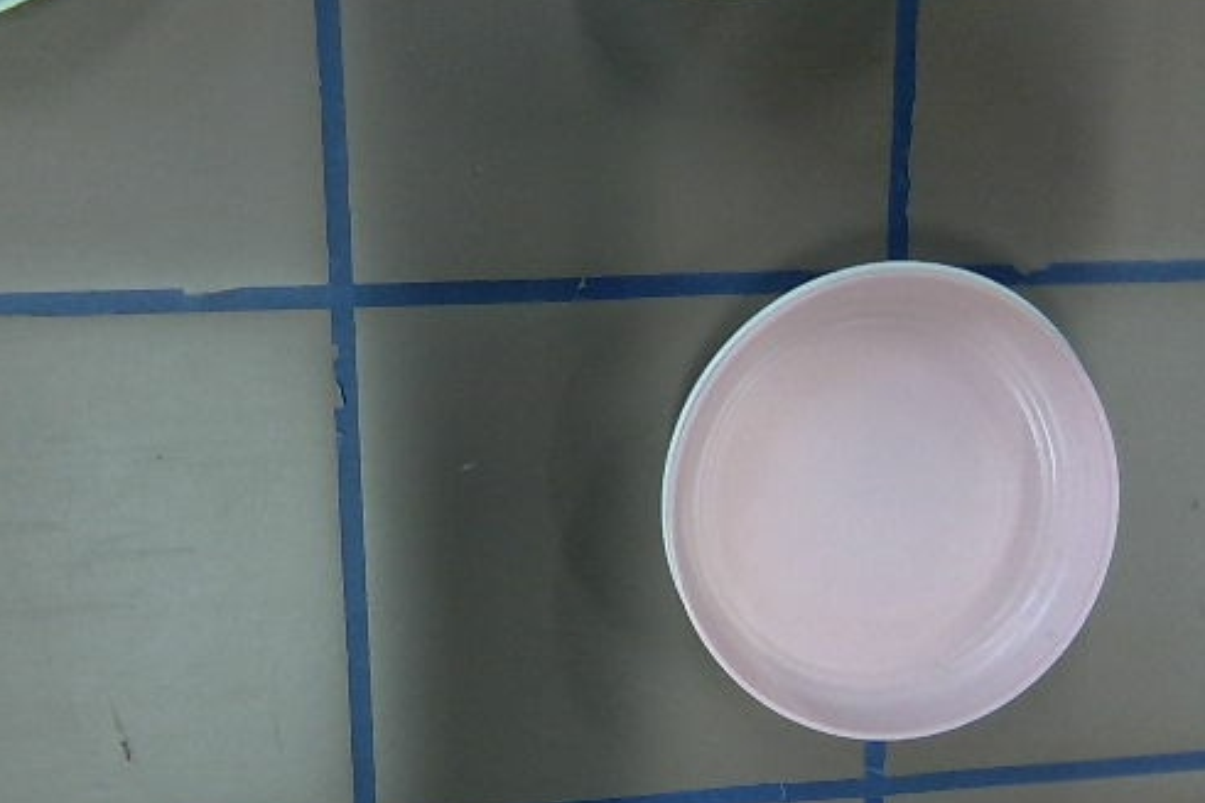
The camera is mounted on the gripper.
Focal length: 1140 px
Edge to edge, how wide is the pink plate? 199 mm.
